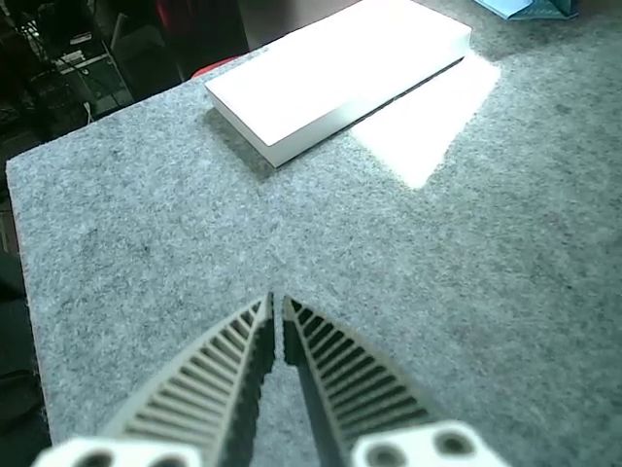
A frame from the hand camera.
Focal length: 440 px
the point at (350, 201) observed depth - 0.28 metres
the point at (230, 284) camera depth - 0.26 metres
lens-to-point at (103, 163) distance - 0.34 metres
the point at (407, 102) depth from viewpoint - 0.33 metres
